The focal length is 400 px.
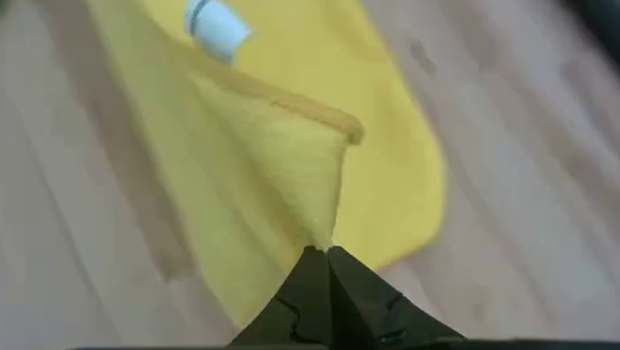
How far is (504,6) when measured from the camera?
0.361m

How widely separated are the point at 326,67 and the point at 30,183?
231 mm

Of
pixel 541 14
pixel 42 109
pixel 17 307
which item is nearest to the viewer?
pixel 17 307

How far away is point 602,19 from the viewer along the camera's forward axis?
0.366m

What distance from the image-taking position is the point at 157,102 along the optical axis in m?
0.291

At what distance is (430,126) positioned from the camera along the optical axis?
319 mm

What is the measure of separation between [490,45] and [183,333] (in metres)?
0.328

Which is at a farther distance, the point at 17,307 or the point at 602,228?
the point at 602,228

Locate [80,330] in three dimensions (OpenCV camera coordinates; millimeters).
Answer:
(-147, 100, 243)

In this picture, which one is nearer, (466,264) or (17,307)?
(17,307)

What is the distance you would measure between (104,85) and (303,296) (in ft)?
0.911

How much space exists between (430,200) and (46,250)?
0.270 meters

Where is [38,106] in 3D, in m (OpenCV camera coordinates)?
(-0.196, -0.049, 0.278)

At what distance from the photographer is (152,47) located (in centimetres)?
30.1

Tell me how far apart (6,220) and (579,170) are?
423 mm

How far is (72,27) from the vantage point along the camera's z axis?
0.298 meters

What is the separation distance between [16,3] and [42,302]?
0.227m

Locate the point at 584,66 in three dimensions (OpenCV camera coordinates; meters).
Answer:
(0.231, -0.091, 0.356)

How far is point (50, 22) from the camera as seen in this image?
29.6cm

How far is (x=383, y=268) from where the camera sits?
28.4 centimetres

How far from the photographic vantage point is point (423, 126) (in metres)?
0.316

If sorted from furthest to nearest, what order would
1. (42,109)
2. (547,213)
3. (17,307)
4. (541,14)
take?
1. (541,14)
2. (547,213)
3. (42,109)
4. (17,307)

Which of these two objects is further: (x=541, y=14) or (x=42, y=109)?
(x=541, y=14)
